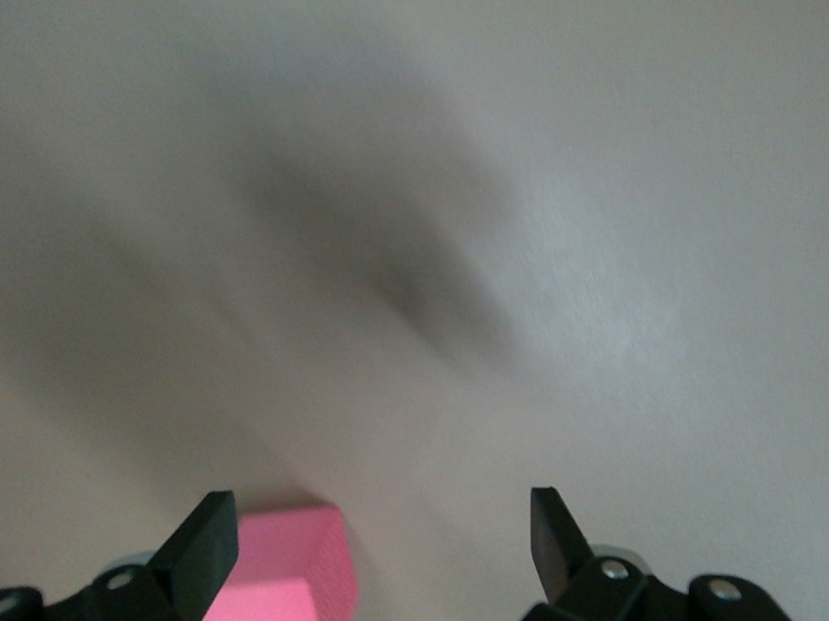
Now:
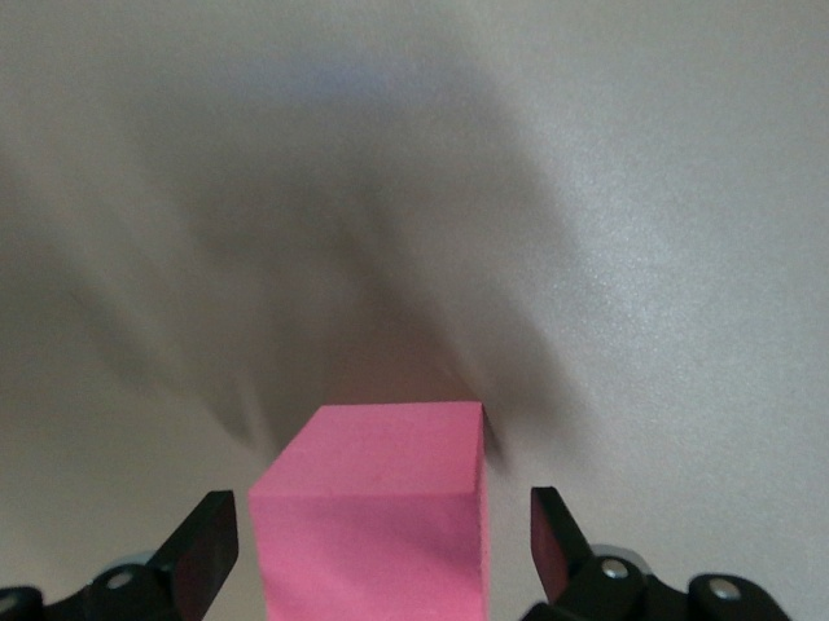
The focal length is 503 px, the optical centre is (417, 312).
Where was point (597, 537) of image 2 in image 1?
[427, 587]
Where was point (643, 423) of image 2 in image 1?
[438, 519]
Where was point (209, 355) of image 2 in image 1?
[177, 505]
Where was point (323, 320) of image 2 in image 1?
[243, 479]
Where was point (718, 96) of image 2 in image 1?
[440, 343]
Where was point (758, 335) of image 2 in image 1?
[490, 465]
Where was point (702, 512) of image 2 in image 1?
[483, 566]
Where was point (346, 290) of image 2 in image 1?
[254, 461]
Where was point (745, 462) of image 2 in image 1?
[500, 535]
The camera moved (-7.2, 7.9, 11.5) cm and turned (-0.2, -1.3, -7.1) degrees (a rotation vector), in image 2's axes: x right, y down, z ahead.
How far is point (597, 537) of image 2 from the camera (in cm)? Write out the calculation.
Match in image 1: (427, 587)
Lens distortion: small
Without the rotation = (427, 587) rotated by (0.2, 1.3, 7.1) degrees = (404, 585)
Shift in x = 404 - 597 = -193 px
Pixels from centre = 404 - 417 = -13 px
Depth = (focal length · move right - pixels from centre · move ahead) / shift = (503 · (-7.2) - (-13) · 11.5) / (-193) = (-3621.6 - (-149.5)) / (-193) = -3472.1 / (-193) = 18.0 cm
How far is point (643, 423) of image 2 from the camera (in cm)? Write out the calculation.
Match in image 1: (438, 519)
Lens distortion: small
Without the rotation = (438, 519) rotated by (0.2, 1.3, 7.1) degrees = (424, 519)
Shift in x = 424 - 643 = -219 px
Pixels from centre = 424 - 417 = 7 px
Depth = (focal length · move right - pixels from centre · move ahead) / shift = (503 · (-7.2) - 7 · 11.5) / (-219) = (-3621.6 - 80.5) / (-219) = -3702.1 / (-219) = 16.9 cm
